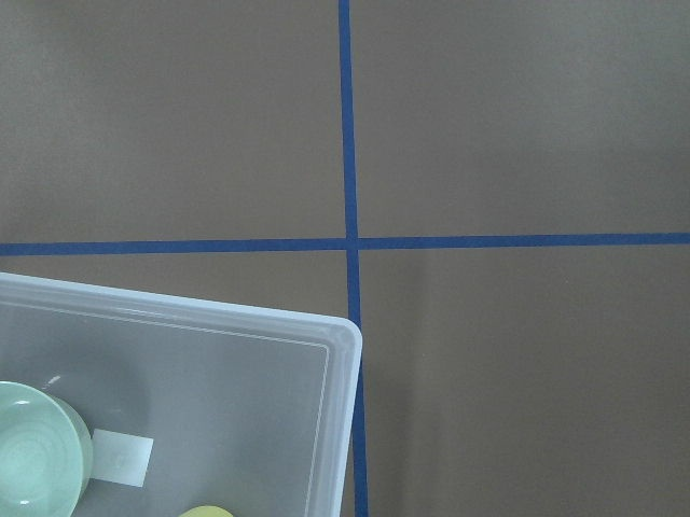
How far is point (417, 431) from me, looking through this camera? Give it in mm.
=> 390 mm
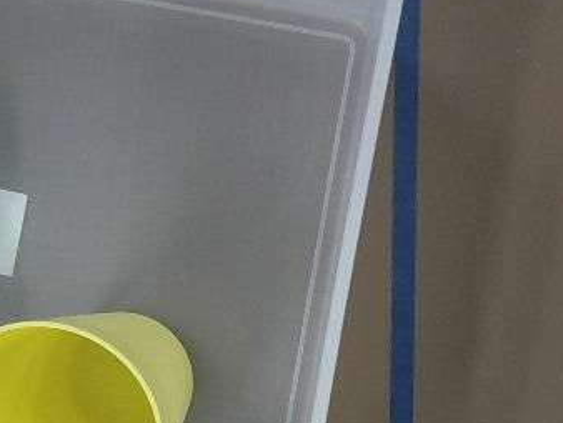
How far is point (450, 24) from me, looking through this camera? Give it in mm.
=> 311 mm
